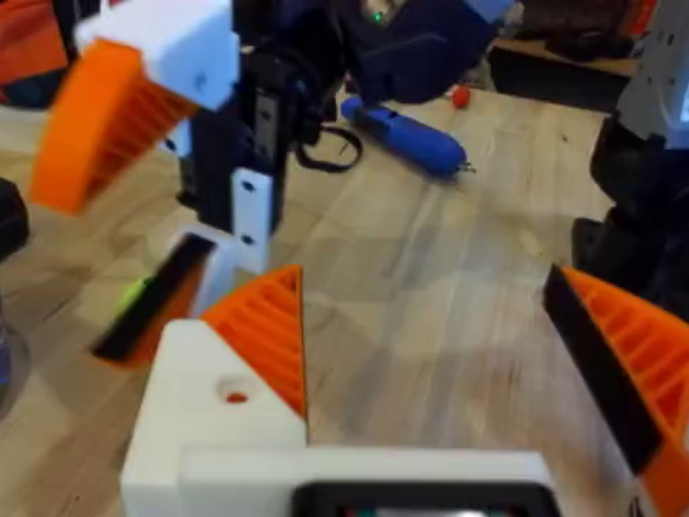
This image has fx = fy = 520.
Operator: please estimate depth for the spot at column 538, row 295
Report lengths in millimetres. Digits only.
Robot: 477
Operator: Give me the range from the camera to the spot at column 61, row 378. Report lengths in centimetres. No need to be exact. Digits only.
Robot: 34
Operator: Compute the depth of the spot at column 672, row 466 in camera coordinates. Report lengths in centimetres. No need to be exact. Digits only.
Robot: 12
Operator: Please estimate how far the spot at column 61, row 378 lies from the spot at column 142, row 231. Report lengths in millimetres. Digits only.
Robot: 180
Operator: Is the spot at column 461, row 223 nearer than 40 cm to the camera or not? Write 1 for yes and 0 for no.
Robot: 0
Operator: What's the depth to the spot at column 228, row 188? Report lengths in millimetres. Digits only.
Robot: 276
